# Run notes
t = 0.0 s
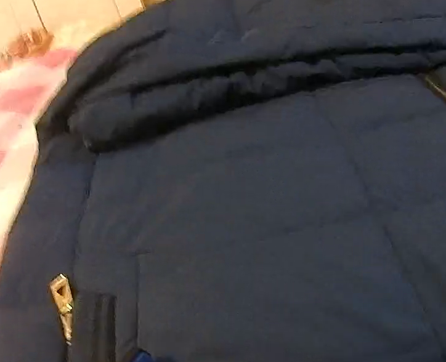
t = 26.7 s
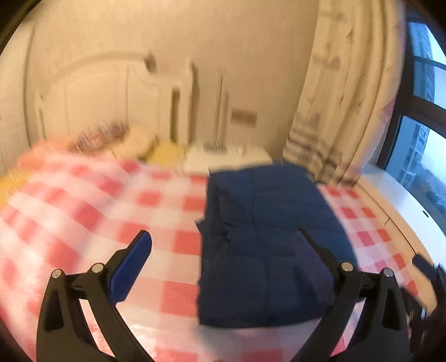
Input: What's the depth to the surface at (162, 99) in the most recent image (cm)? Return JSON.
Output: {"estimate_cm": 95.3}
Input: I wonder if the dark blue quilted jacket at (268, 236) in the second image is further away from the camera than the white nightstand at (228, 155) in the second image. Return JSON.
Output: {"estimate": false}
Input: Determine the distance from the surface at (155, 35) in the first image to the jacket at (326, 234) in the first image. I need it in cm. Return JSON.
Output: {"estimate_cm": 17.7}
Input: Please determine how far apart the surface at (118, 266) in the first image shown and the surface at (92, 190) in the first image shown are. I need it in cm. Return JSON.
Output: {"estimate_cm": 6.5}
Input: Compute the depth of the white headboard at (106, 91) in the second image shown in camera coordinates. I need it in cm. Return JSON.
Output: {"estimate_cm": 86.6}
